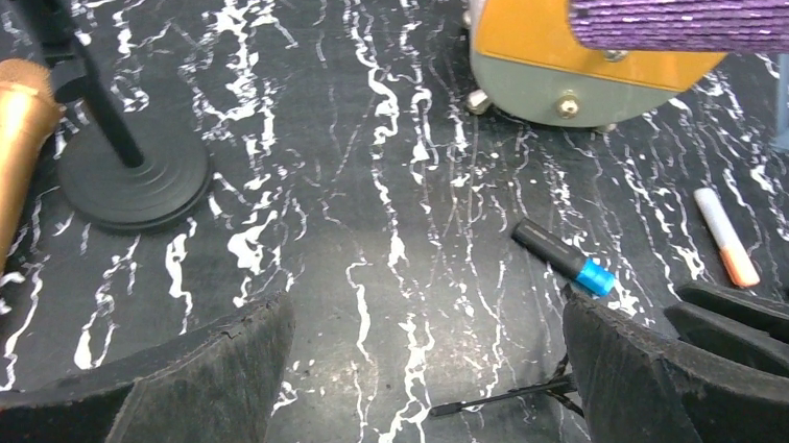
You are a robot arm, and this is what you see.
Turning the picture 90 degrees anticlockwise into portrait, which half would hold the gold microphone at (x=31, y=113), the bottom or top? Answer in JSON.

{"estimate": "bottom"}

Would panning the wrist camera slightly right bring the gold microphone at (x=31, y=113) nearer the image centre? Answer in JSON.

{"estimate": "no"}

